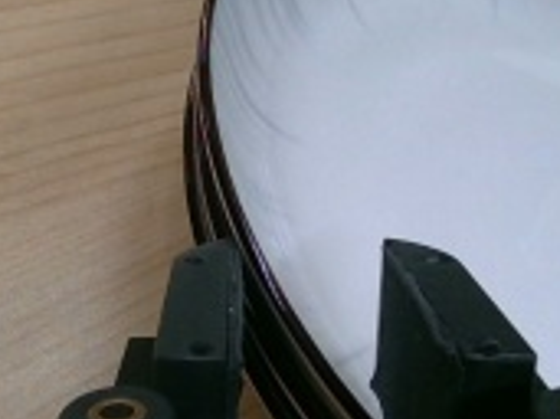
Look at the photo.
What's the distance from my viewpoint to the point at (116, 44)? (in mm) ~182 millimetres
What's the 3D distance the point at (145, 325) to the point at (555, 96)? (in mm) ~129 millimetres
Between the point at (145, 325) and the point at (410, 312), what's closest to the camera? the point at (410, 312)
